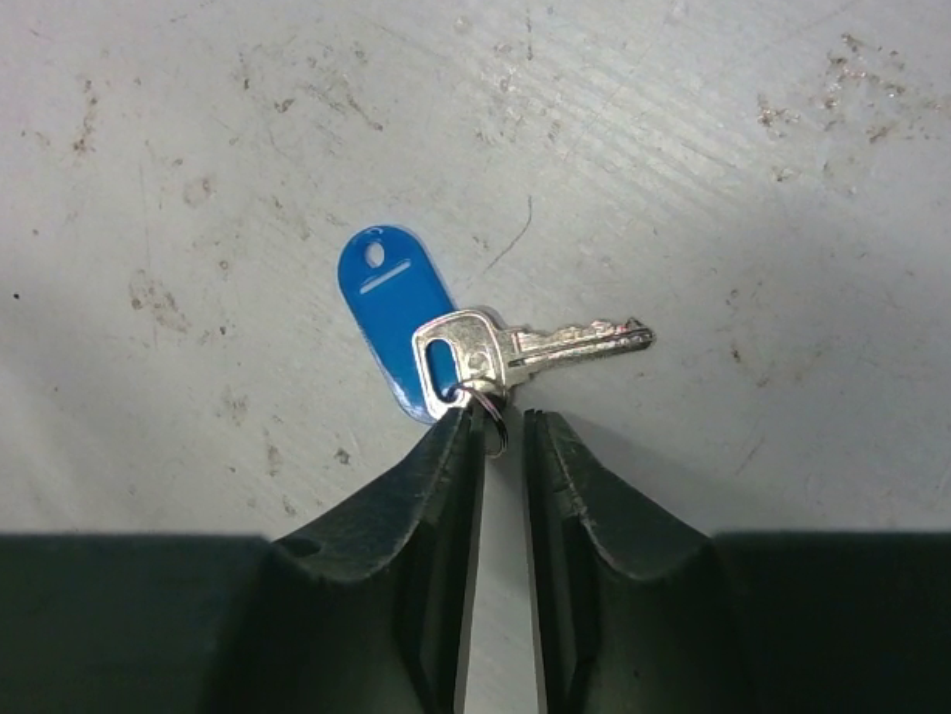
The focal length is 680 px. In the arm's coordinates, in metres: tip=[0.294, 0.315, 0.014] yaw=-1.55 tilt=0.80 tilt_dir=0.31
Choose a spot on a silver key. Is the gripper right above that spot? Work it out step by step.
Silver key: pixel (499, 353)
Where the gripper would land: (505, 420)
Error right in the image ≈ -0.002 m
Error up in the image ≈ 0.015 m
Image right, in the arm's axes = (cos(yaw), sin(yaw)) = (cos(-1.55), sin(-1.55)) = (0.021, -1.000)
Image up, in the arm's axes = (-sin(yaw), cos(yaw)) = (1.000, 0.021)
Move = error right × image right + error up × image up = -0.002 × (0.021, -1.000) + 0.015 × (1.000, 0.021) = (0.015, 0.002) m
New position = tip + move = (0.294, 0.315) + (0.015, 0.002) = (0.309, 0.317) m
Distance to move = √(0.015² + 0.002²) = 0.015 m
Lined up (within 0.02 m)? 0.015 < 0.02, so yes
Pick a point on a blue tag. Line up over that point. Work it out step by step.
Blue tag: pixel (391, 284)
Where the gripper would land: (505, 420)
Error right in the image ≈ -0.028 m
Error up in the image ≈ 0.031 m
Image right, in the arm's axes = (cos(yaw), sin(yaw)) = (cos(-1.55), sin(-1.55)) = (0.021, -1.000)
Image up, in the arm's axes = (-sin(yaw), cos(yaw)) = (1.000, 0.021)
Move = error right × image right + error up × image up = -0.028 × (0.021, -1.000) + 0.031 × (1.000, 0.021) = (0.030, 0.029) m
New position = tip + move = (0.294, 0.315) + (0.030, 0.029) = (0.324, 0.344) m
Distance to move = √(0.030² + 0.029²) = 0.042 m
Lined up to begin with (within 0.02 m)? 0.042 ≥ 0.02, so no
